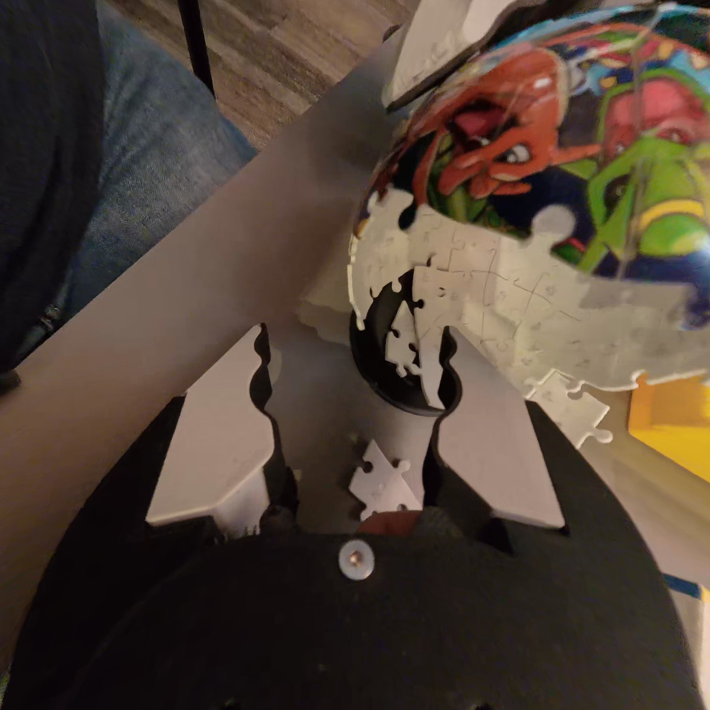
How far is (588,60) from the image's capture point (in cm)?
5.1

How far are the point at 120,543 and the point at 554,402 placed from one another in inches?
5.77

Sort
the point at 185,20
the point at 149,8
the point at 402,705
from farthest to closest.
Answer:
1. the point at 149,8
2. the point at 185,20
3. the point at 402,705

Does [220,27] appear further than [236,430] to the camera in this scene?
Yes

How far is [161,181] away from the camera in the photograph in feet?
0.619

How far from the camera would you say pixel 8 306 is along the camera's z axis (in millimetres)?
139

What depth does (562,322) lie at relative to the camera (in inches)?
3.15

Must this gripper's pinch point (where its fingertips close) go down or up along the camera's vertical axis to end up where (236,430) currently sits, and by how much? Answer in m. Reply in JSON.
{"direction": "down", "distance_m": 0.034}

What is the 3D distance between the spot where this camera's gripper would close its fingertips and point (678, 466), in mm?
232

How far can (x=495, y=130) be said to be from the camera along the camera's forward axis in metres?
0.058

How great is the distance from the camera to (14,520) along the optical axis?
110mm

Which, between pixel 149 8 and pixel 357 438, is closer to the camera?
pixel 357 438

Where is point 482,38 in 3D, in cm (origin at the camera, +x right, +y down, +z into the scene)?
(3.1, -7.6, 7.2)

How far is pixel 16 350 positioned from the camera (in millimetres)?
149

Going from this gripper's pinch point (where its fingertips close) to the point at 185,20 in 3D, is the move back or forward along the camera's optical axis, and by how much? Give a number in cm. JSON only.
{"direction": "forward", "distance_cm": 29.3}

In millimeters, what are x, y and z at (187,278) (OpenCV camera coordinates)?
(-84, -39, 150)

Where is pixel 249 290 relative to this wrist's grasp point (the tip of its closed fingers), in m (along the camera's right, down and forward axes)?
(-0.056, -0.019, 0.004)

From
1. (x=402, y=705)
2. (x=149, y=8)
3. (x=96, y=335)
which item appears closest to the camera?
(x=402, y=705)

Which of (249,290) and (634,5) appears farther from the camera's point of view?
(249,290)

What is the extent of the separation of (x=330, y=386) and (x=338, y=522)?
63mm

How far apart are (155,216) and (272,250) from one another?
8.7 centimetres

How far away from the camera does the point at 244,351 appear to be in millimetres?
108

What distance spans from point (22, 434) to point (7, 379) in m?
0.022

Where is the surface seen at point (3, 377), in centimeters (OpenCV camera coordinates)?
(-13.3, 0.8, 11.3)

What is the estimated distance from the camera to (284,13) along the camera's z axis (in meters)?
1.238

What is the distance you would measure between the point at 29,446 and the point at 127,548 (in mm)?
106

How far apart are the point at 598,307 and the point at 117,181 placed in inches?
9.52
